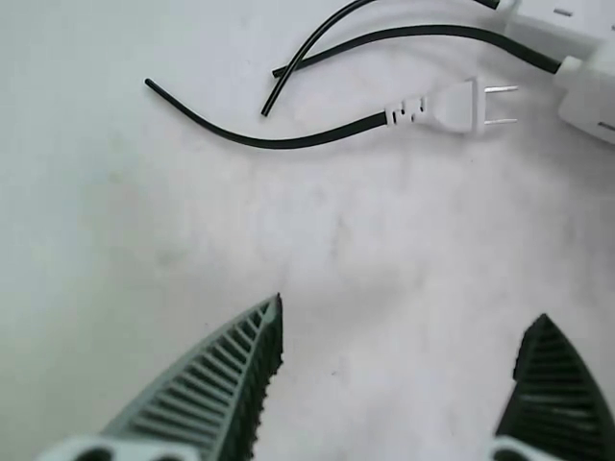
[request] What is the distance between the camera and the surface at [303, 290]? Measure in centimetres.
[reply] about 16.7 cm
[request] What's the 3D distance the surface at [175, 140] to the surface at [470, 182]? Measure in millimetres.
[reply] about 124 mm
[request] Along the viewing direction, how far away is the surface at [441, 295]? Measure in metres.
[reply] about 0.159 m
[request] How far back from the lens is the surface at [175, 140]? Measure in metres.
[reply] about 0.192 m
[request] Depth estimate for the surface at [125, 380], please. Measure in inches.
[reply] about 6.7 in
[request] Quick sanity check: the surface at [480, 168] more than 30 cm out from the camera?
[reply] no
